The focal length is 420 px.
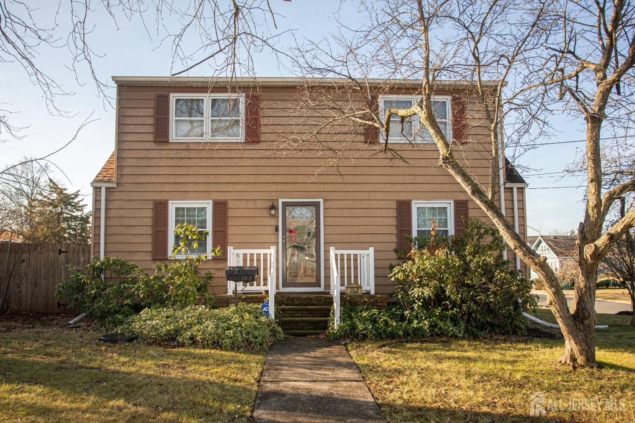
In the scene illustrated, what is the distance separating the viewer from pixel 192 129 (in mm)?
9523

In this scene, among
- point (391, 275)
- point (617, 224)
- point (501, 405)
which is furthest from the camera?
point (391, 275)

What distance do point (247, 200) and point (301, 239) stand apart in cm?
145

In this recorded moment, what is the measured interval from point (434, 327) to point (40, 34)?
6928mm

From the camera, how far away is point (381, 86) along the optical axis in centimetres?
787

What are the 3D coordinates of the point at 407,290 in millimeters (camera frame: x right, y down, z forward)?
(1791, 1583, 8320)

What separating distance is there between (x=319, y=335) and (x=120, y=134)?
6.23 metres

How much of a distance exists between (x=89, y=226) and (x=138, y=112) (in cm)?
1317

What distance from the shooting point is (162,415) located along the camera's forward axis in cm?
387

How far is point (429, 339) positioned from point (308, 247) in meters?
3.26

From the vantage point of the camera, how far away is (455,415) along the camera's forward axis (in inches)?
158

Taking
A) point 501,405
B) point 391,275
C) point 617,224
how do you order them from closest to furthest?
point 501,405, point 617,224, point 391,275

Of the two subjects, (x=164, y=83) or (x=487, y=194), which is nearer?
(x=487, y=194)

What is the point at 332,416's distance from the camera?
157 inches

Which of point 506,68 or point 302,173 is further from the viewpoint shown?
point 302,173

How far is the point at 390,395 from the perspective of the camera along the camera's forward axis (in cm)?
452

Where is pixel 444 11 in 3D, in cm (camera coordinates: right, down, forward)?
(198, -311, 646)

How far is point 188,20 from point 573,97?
566 centimetres

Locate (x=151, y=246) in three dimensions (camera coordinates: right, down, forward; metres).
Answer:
(-3.62, 0.76, 9.09)

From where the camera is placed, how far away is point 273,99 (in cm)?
951

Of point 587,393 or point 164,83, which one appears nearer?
point 587,393

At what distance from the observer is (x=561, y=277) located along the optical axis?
1308cm

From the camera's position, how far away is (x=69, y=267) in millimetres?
8773
